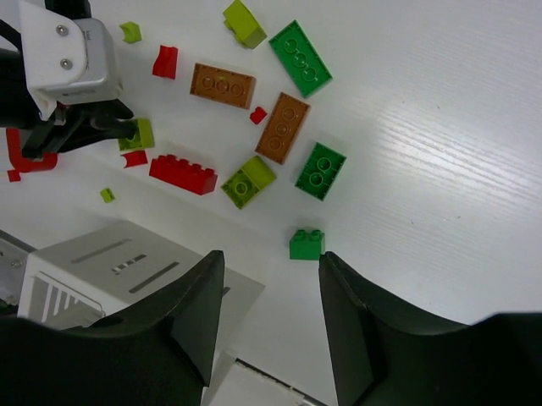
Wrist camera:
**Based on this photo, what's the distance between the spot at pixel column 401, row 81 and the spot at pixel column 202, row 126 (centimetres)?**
20.3 centimetres

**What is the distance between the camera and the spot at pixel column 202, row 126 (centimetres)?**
35.7 centimetres

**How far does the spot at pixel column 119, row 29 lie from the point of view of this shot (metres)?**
0.359 metres

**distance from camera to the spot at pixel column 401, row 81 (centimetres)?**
30.1 centimetres

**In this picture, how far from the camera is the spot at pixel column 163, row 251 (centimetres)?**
36.9 centimetres

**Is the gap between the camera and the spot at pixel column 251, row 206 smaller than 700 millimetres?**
yes

